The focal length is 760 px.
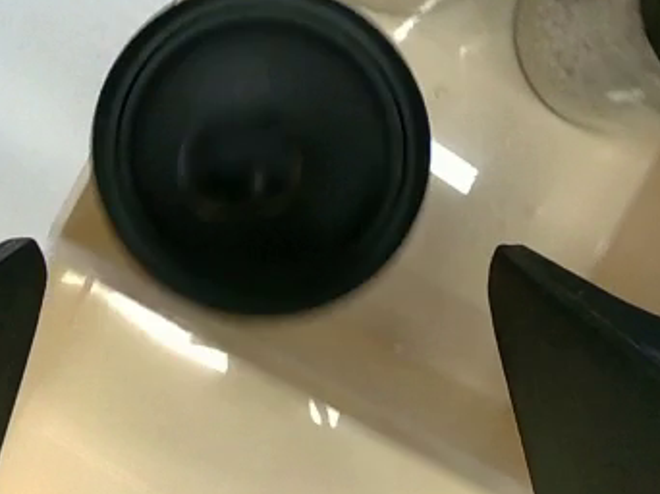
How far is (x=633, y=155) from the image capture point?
0.25 m

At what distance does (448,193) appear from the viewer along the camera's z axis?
24.6 cm

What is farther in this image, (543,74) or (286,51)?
(543,74)

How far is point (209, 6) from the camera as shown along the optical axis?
0.13 m

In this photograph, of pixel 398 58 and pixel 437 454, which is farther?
pixel 437 454

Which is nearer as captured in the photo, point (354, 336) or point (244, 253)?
point (244, 253)

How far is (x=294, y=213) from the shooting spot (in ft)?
0.44

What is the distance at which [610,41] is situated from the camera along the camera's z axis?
172 mm

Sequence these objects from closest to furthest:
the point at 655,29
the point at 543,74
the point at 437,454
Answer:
the point at 655,29 < the point at 437,454 < the point at 543,74

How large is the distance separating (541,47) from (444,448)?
0.387ft

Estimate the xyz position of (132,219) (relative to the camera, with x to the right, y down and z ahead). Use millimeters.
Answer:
(-35, -5, 130)

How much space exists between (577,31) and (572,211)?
0.236 feet

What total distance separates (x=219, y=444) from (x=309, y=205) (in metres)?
0.15

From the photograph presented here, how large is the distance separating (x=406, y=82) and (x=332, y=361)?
10.7cm

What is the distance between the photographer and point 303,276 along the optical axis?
0.14 m

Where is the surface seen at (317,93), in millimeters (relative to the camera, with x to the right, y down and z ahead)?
(-2, -27, 129)

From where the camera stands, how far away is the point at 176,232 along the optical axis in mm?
133

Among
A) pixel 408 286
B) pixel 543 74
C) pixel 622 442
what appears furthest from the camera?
pixel 408 286

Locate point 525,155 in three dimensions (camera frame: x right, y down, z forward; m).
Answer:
(0.063, -0.030, 0.245)

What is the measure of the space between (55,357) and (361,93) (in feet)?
0.55

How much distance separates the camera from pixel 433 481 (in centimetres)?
26.1

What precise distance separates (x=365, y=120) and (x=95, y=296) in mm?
149

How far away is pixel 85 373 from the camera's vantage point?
0.25 meters
